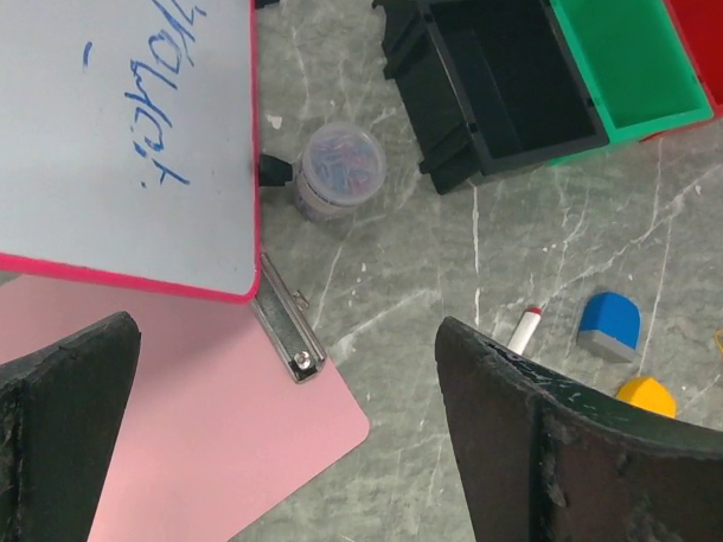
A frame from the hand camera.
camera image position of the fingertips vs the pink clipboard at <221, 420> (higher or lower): higher
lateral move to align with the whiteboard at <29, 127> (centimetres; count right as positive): -10
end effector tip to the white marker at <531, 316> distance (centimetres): 34
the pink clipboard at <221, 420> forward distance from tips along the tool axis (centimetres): 5
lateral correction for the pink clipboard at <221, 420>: left
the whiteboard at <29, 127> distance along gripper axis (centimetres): 8
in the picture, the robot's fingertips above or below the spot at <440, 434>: above
